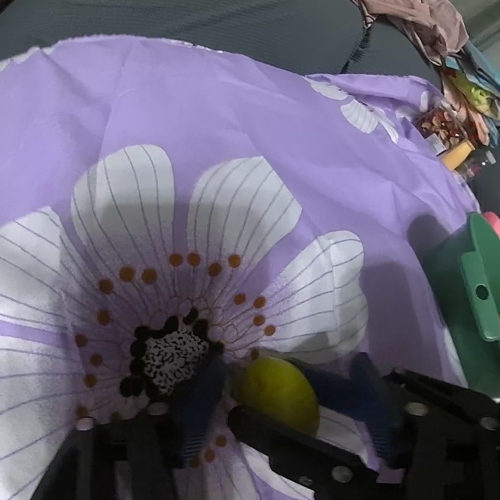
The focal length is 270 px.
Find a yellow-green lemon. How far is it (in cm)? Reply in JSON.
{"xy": [278, 394], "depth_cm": 10.2}
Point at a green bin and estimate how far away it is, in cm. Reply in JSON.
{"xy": [485, 295], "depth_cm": 15.3}
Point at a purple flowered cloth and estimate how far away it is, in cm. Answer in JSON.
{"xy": [248, 122], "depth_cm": 19.5}
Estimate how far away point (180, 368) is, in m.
0.101
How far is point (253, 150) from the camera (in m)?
0.166
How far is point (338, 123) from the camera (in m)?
0.287
